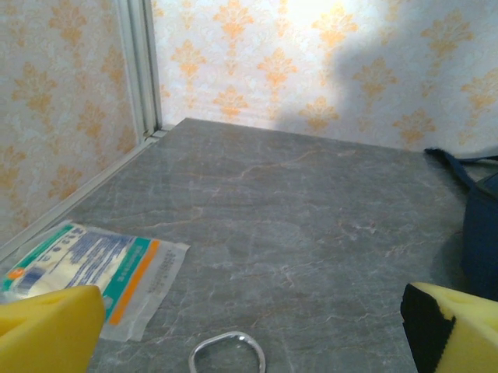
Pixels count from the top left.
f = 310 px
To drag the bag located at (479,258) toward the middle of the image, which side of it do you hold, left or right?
left

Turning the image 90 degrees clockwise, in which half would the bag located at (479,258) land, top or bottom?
bottom

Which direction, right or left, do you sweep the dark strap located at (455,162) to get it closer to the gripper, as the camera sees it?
left

